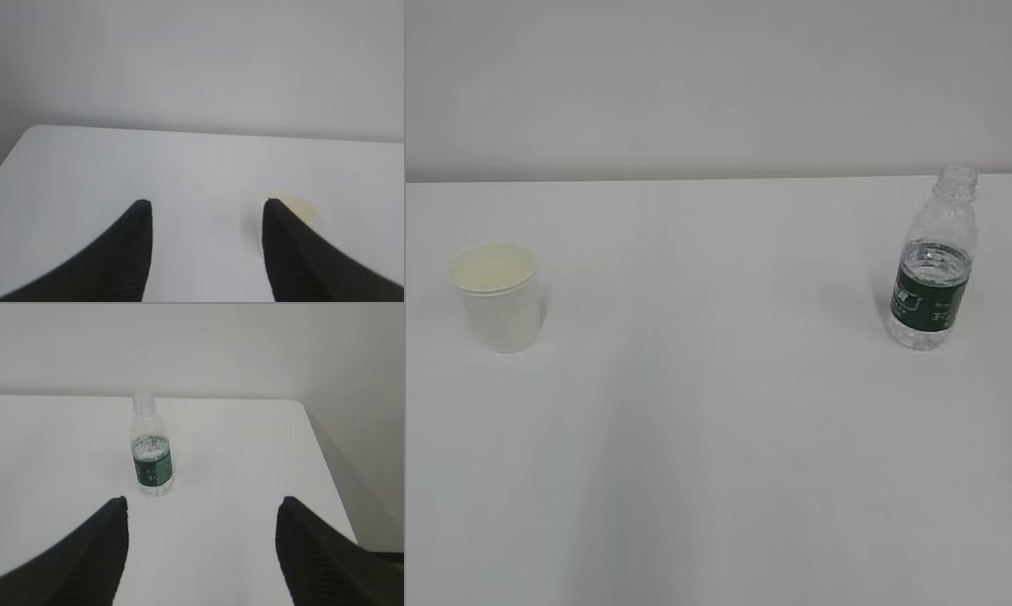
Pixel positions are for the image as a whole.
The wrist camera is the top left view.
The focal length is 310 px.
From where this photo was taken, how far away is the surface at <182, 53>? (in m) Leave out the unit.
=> 0.590
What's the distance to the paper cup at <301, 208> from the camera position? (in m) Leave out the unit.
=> 0.442
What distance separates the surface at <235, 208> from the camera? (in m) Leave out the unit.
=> 0.525
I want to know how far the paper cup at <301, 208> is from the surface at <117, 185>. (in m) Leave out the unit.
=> 0.308
